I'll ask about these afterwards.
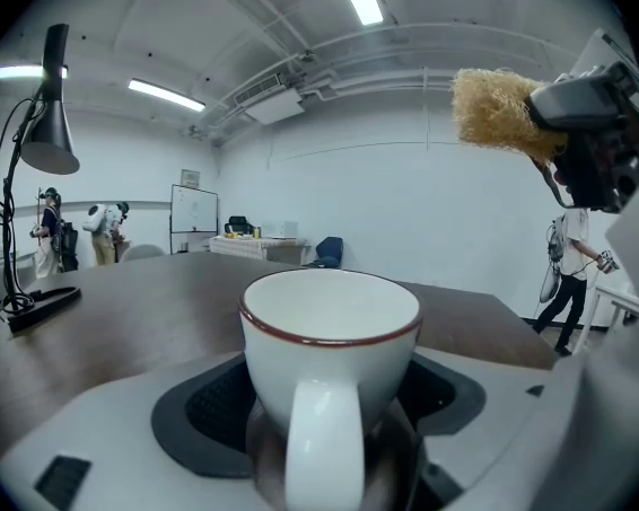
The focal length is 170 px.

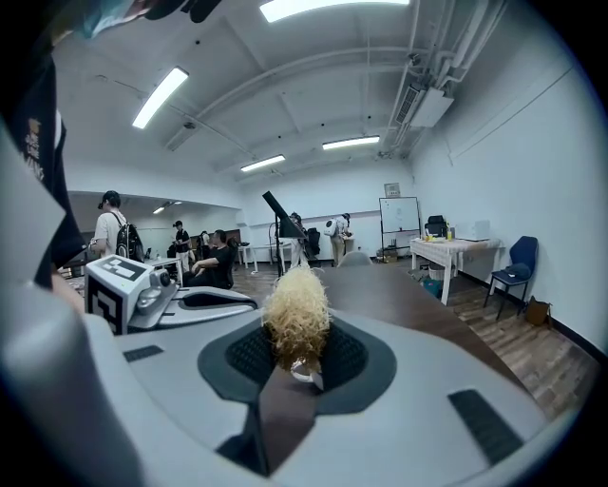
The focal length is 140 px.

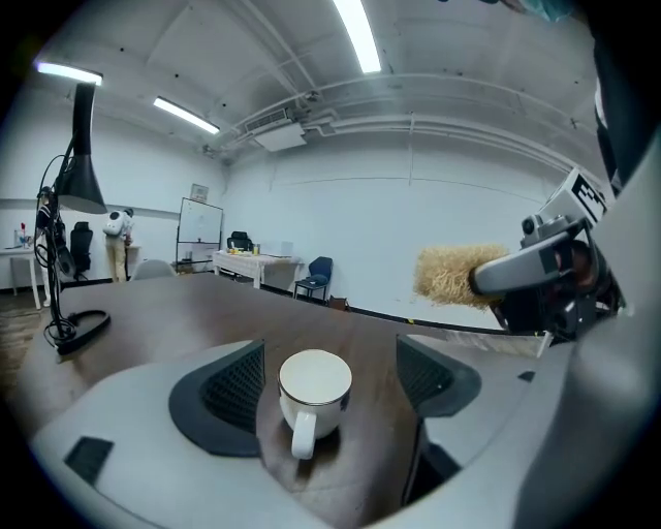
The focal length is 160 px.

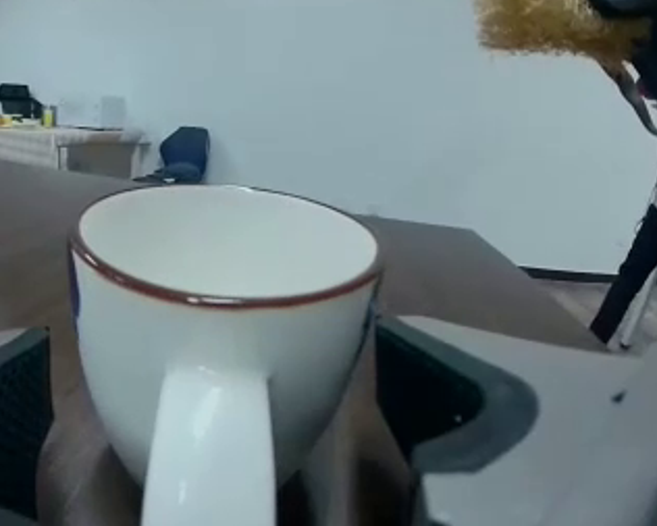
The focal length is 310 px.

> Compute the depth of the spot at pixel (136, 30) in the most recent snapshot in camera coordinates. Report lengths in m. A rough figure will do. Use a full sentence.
The spot at pixel (136, 30) in the most recent snapshot sits 1.7 metres from the camera.
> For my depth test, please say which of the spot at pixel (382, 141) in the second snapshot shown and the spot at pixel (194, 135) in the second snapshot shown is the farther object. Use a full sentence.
Given the spot at pixel (382, 141) in the second snapshot shown and the spot at pixel (194, 135) in the second snapshot shown, the farther one from the lens is the spot at pixel (382, 141) in the second snapshot shown.
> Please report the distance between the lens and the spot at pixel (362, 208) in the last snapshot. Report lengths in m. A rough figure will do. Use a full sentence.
The distance from the camera to the spot at pixel (362, 208) in the last snapshot is 2.3 metres.
